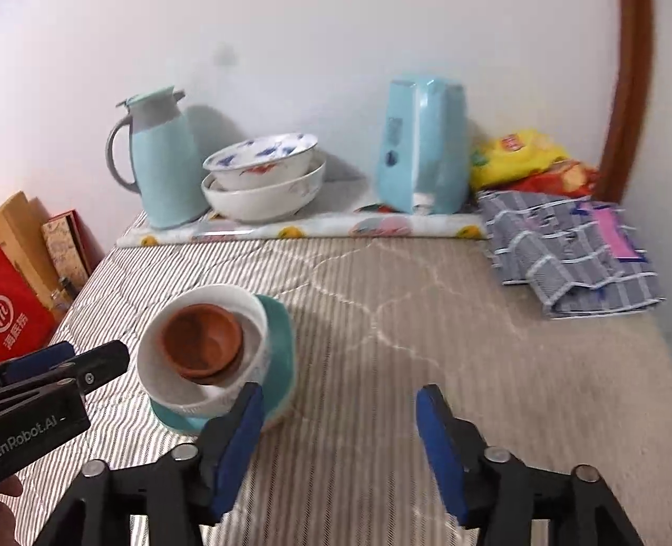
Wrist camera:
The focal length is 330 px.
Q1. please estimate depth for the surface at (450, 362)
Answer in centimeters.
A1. Approximately 29.1 centimeters.

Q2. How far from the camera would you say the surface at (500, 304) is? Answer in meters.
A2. Approximately 0.342 meters.

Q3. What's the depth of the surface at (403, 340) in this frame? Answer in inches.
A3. Approximately 12.4 inches.

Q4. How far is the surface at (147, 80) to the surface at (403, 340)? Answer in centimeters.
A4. Approximately 64.3 centimeters.

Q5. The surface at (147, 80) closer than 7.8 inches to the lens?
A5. No.

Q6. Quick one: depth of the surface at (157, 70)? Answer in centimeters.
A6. Approximately 46.0 centimeters.

